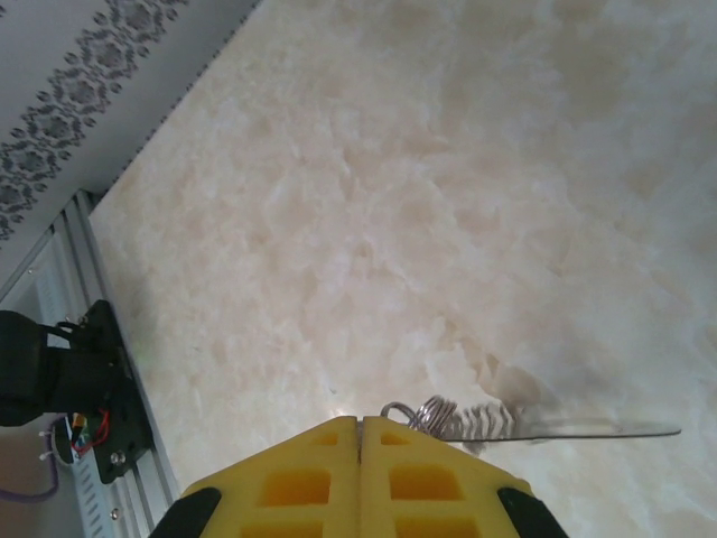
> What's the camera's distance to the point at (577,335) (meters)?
Close to 0.260 m.
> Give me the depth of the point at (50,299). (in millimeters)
Depth: 588 mm.
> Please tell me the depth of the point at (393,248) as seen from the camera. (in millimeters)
The point at (393,248) sits about 341 mm away.
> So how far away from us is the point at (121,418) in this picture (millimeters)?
Roughly 434 mm.
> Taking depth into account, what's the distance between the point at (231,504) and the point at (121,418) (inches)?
About 17.6 in, straight-line.
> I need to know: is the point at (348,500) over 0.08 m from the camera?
No.
